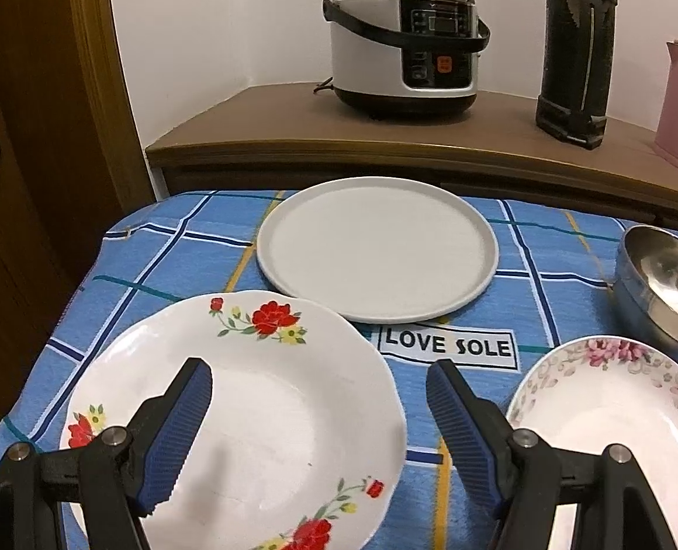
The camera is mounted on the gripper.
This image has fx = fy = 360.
**Question:** Of the surface at column 305, row 481 and the surface at column 332, row 122, which lies nearer to the camera?
**Answer:** The surface at column 305, row 481

**Question:** How much more distant from the viewpoint is the surface at column 192, row 173 than the surface at column 278, row 545? A rough figure will do.
**Answer:** Approx. 13 inches

**Question:** Which has the lower depth value, the surface at column 573, row 460 or the surface at column 230, row 359?
**Answer:** The surface at column 573, row 460

**Question:** From this vantage point, how far off is the surface at column 350, row 128? A rough figure will do.
**Answer:** Approx. 16 inches

**Question:** Estimate, in the real 3D scene, the distance from the surface at column 332, row 122 to the surface at column 305, row 481. A rough figure will do.
**Answer:** Approx. 16 inches

